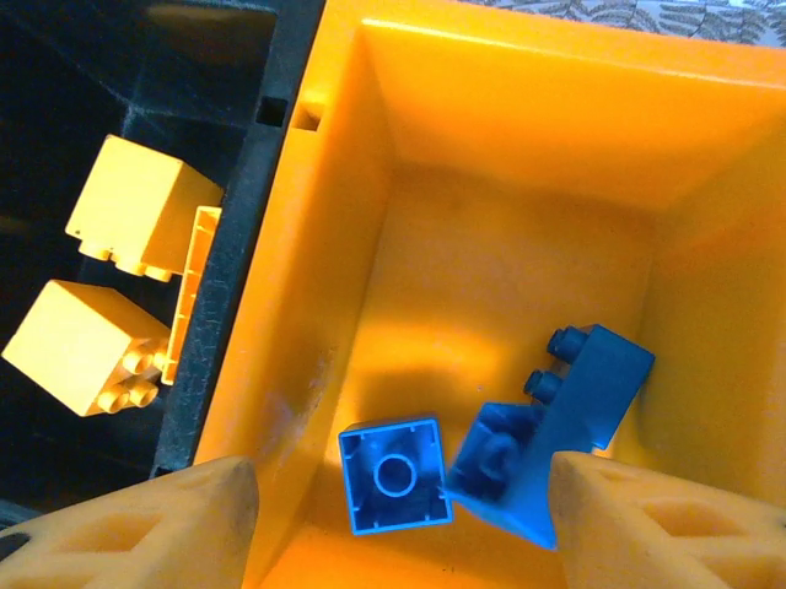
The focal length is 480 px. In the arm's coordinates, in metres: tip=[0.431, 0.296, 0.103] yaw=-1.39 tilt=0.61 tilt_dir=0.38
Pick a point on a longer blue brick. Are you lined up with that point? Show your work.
Longer blue brick: at (590, 381)
Going straight down, the gripper lands at: (426, 436)
Gap right in the picture ≈ 0.049 m
Gap up in the picture ≈ 0.017 m
Picture right, in the arm's axes = (cos(yaw), sin(yaw)) = (cos(-1.39), sin(-1.39)) = (0.180, -0.984)
Picture up, in the arm's axes = (-sin(yaw), cos(yaw)) = (0.984, 0.180)
Move = gap right * picture right + gap up * picture up = 0.049 * (0.180, -0.984) + 0.017 * (0.984, 0.180) = (0.026, -0.045) m
New position = tip + move = (0.431, 0.296) + (0.026, -0.045) = (0.457, 0.251) m
Length of the move = sqrt(0.026^2 + (-0.045)^2) = 0.052 m
Lined up (within 0.02 m)? 0.052 >= 0.02, so no
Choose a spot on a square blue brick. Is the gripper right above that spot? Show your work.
Square blue brick: at (393, 473)
Going straight down, the gripper lands at: (426, 436)
Gap right in the picture ≈ -0.010 m
Gap up in the picture ≈ -0.011 m
Picture right, in the arm's axes = (cos(yaw), sin(yaw)) = (cos(-1.39), sin(-1.39)) = (0.180, -0.984)
Picture up, in the arm's axes = (-sin(yaw), cos(yaw)) = (0.984, 0.180)
Move = gap right * picture right + gap up * picture up = -0.010 * (0.180, -0.984) + (-0.011) * (0.984, 0.180) = (-0.013, 0.008) m
New position = tip + move = (0.431, 0.296) + (-0.013, 0.008) = (0.418, 0.304) m
Length of the move = sqrt((-0.013)^2 + 0.008^2) = 0.015 m
Lined up (within 0.02 m)? 0.015 < 0.02, so yes
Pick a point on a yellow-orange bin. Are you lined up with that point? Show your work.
Yellow-orange bin: at (516, 123)
Going straight down, the gripper lands at: (426, 436)
Gap right in the picture ≈ 0.030 m
Gap up in the picture ≈ 0.089 m
Picture right, in the arm's axes = (cos(yaw), sin(yaw)) = (cos(-1.39), sin(-1.39)) = (0.180, -0.984)
Picture up, in the arm's axes = (-sin(yaw), cos(yaw)) = (0.984, 0.180)
Move = gap right * picture right + gap up * picture up = 0.030 * (0.180, -0.984) + 0.089 * (0.984, 0.180) = (0.093, -0.013) m
New position = tip + move = (0.431, 0.296) + (0.093, -0.013) = (0.524, 0.283) m
Length of the move = sqrt(0.093^2 + (-0.013)^2) = 0.094 m
Lined up (within 0.02 m)? 0.094 >= 0.02, so no
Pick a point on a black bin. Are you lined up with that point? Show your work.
Black bin: at (246, 233)
Going straight down, the gripper lands at: (426, 436)
Gap right in the picture ≈ -0.035 m
Gap up in the picture ≈ 0.052 m
Picture right, in the arm's axes = (cos(yaw), sin(yaw)) = (cos(-1.39), sin(-1.39)) = (0.180, -0.984)
Picture up, in the arm's axes = (-sin(yaw), cos(yaw)) = (0.984, 0.180)
Move = gap right * picture right + gap up * picture up = -0.035 * (0.180, -0.984) + 0.052 * (0.984, 0.180) = (0.045, 0.044) m
New position = tip + move = (0.431, 0.296) + (0.045, 0.044) = (0.476, 0.340) m
Length of the move = sqrt(0.045^2 + 0.044^2) = 0.063 m
Lined up (within 0.02 m)? 0.063 >= 0.02, so no
